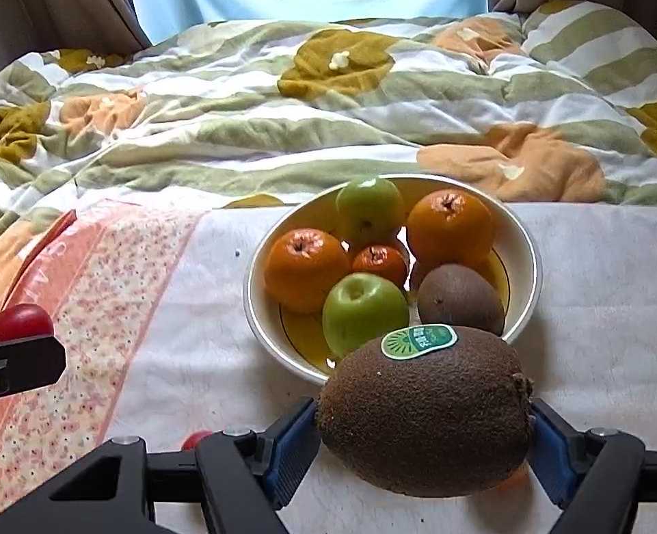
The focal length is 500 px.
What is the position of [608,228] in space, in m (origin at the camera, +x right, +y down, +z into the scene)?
(0.224, -0.034, 0.368)

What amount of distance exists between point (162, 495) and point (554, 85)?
90.5 centimetres

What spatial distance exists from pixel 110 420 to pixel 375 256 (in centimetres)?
22.1

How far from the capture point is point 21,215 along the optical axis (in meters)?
0.93

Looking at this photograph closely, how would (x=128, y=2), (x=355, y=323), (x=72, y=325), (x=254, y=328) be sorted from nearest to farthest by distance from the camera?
(x=355, y=323), (x=254, y=328), (x=72, y=325), (x=128, y=2)

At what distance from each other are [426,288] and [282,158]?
588 mm

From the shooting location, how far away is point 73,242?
19.07 inches

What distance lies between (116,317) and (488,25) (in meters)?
1.09

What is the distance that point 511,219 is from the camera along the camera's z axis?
0.35 meters

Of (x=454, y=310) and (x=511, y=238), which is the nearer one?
(x=454, y=310)

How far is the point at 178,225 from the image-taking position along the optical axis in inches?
18.42

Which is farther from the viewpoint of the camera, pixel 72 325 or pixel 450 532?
pixel 72 325

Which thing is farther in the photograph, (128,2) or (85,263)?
(128,2)

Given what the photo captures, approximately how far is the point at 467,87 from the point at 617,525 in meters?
0.87

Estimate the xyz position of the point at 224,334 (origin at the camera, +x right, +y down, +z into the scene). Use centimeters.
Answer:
(-7.6, 4.8, 36.4)

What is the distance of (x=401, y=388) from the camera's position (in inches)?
4.45

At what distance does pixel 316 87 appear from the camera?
3.187ft

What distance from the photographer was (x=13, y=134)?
1.04m

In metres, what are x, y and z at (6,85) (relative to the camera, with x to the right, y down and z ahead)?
(-0.934, -0.509, 1.167)

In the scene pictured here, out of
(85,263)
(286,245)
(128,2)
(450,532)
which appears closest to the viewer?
(450,532)

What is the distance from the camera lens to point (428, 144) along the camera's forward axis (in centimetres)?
82.0

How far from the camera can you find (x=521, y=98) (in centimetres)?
81.1

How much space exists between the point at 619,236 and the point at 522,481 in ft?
0.73
